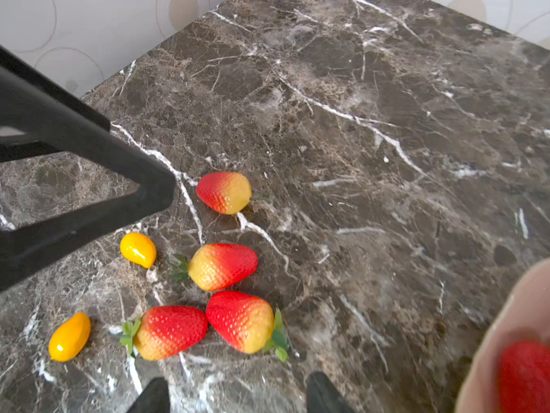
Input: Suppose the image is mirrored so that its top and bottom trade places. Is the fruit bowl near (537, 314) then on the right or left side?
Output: Right
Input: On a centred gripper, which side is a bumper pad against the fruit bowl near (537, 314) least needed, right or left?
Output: Left
